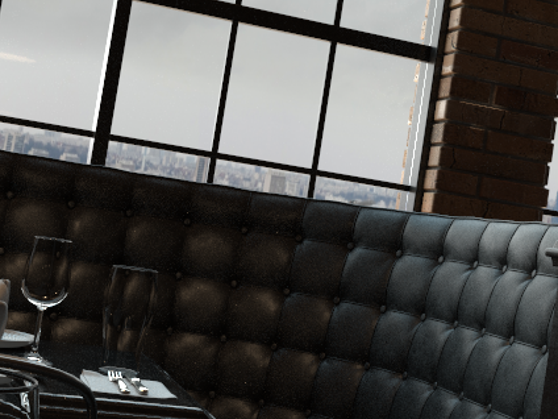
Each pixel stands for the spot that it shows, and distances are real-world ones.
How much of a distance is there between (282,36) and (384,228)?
117 centimetres

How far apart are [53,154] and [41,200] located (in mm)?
603

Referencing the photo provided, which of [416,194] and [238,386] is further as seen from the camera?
[416,194]

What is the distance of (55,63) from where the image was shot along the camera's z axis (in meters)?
4.22

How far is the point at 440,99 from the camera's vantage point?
177 inches

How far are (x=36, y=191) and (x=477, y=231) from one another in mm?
1362

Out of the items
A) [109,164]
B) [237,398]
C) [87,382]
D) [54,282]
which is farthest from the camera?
[109,164]

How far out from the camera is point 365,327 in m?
3.49

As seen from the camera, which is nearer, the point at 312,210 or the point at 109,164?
the point at 312,210

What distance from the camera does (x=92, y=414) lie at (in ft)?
5.83

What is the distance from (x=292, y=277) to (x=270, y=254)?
10 centimetres

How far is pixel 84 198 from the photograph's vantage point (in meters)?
3.70

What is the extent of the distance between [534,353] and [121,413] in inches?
43.9

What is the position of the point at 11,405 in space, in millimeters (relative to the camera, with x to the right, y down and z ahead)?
(-148, 108, 668)

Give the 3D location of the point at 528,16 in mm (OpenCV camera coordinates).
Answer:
(968, -750, 4456)

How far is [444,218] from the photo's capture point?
3430mm

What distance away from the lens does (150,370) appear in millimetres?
2470

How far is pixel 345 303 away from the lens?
3567 millimetres

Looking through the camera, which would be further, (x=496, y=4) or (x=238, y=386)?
(x=496, y=4)

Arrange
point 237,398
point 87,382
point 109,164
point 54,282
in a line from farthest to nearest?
point 109,164, point 237,398, point 54,282, point 87,382

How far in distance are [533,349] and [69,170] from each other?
1649 mm

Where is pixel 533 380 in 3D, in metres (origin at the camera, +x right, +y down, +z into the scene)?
(0.58, 0.39, 2.65)

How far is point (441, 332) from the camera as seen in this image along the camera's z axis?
323 cm
